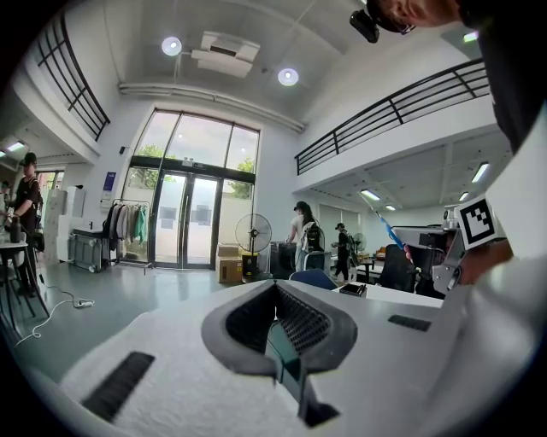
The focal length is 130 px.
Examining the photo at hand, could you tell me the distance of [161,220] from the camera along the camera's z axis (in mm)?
2612

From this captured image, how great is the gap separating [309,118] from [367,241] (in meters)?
6.374

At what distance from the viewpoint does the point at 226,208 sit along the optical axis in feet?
11.268

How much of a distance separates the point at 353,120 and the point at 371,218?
526.7 cm

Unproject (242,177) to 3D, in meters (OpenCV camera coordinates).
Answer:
(-0.926, -1.215, 3.674)

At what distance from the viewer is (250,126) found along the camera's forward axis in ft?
12.855

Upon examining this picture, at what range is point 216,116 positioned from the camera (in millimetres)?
3333

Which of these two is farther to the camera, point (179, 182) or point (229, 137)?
point (229, 137)

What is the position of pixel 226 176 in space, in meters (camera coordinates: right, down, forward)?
(-1.347, -1.186, 3.445)

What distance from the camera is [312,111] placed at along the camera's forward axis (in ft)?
11.774

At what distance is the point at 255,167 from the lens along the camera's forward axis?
391.3 centimetres

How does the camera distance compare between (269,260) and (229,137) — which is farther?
(229,137)

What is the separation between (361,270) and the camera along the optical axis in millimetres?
1953

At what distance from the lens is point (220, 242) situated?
3.285 metres

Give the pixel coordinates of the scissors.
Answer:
[394, 239]

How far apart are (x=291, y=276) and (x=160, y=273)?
3.110 meters

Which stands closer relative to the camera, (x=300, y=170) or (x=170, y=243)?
(x=170, y=243)

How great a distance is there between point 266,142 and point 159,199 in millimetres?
3559
